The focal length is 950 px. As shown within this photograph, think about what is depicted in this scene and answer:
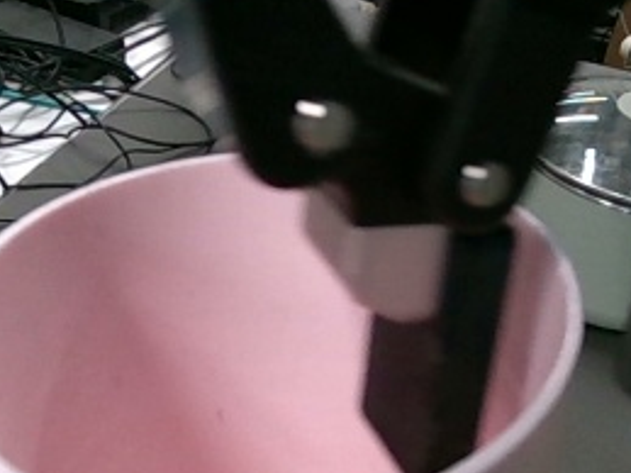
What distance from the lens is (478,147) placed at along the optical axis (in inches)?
4.05

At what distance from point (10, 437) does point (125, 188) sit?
0.035 m

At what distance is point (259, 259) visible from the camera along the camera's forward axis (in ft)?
0.448

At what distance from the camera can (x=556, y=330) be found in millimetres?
102

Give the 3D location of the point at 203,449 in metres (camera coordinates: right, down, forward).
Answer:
(-0.018, 0.034, 0.150)

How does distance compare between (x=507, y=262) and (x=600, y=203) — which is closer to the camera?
(x=507, y=262)

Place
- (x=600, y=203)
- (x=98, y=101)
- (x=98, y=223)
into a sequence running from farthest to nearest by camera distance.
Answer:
1. (x=98, y=101)
2. (x=600, y=203)
3. (x=98, y=223)

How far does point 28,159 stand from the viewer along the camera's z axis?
0.969 m

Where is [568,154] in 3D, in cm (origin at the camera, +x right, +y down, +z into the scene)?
(20.8, -6.7, 77.0)

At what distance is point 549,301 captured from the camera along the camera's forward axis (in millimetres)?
106

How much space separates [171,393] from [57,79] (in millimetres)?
977

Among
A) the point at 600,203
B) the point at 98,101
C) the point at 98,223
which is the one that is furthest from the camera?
the point at 98,101

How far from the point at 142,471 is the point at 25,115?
941 mm

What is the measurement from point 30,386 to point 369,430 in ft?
0.167

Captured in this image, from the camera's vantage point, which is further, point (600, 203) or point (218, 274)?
point (600, 203)

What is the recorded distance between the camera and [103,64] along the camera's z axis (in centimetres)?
110.9

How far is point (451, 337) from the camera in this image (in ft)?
0.380

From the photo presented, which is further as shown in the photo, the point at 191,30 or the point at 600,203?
the point at 600,203

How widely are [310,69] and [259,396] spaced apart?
0.210 feet

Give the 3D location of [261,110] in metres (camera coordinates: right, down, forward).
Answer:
(-0.005, -0.013, 0.099)

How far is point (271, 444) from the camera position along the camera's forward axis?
0.151 metres

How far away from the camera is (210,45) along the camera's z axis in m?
0.096
